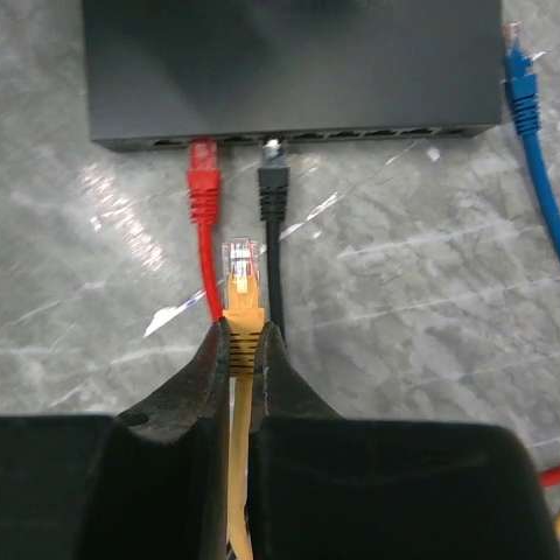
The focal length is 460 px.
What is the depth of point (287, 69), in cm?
17.3
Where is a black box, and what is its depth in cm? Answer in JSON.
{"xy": [228, 70], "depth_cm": 17.4}
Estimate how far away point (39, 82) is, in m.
0.202
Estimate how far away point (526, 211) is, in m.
0.198
